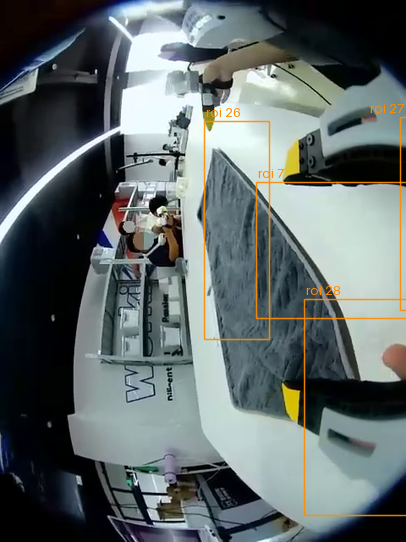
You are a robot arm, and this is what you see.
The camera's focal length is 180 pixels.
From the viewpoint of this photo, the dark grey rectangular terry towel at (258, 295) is 10.9 inches away.
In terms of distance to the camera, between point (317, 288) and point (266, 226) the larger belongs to point (266, 226).
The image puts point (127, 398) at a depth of 85.1 inches.
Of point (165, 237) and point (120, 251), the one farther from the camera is point (120, 251).
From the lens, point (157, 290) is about 141.9 inches away.
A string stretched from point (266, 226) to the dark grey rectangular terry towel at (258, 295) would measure 4.3 inches.
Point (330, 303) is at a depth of 5.5 inches.
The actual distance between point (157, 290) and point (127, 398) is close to 86.8 inches.
